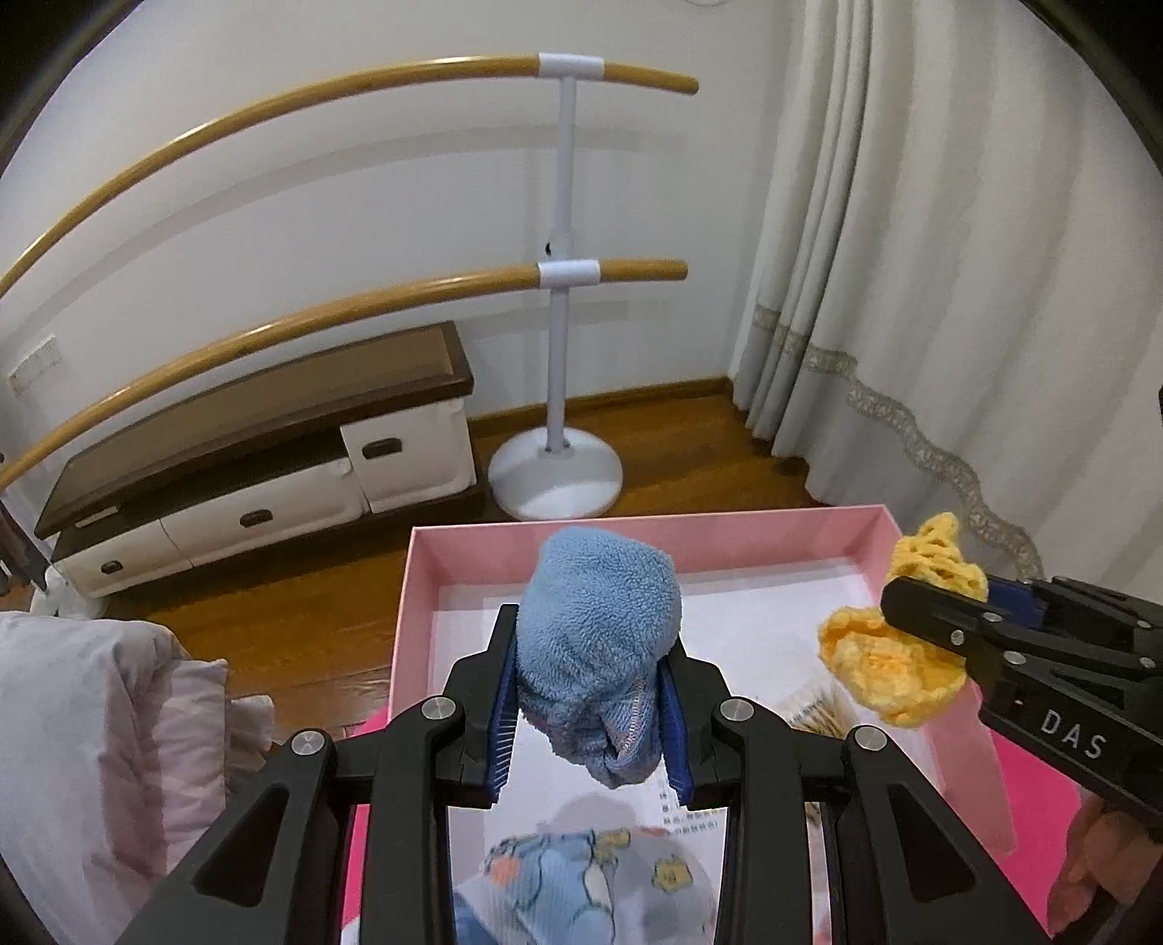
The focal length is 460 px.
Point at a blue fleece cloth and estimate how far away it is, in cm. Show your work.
Location: (600, 615)
Endpoints: (517, 645), (656, 666)
Size in the image = sqrt((656 - 517)^2 + (666 - 645)^2) = 141 px
Real size: about 3.0 cm
Distance from the camera = focal length * real size / size in the image = 460 * 3.0 / 141 = 9.8 cm
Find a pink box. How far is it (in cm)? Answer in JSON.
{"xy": [725, 549], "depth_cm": 30.8}
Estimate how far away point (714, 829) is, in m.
0.189
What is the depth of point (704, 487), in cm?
130.9
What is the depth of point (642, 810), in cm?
19.9
